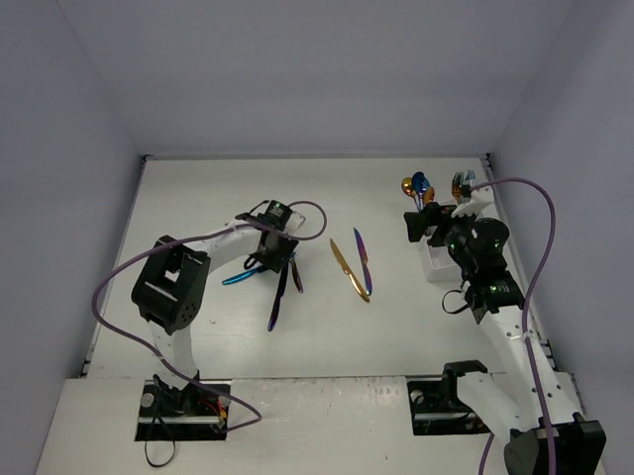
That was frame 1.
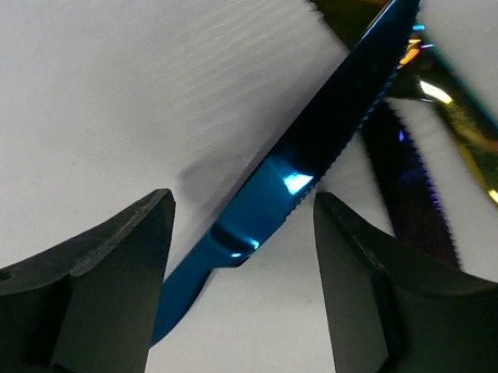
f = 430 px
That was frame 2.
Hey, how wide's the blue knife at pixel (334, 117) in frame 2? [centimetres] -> 1.9 centimeters.
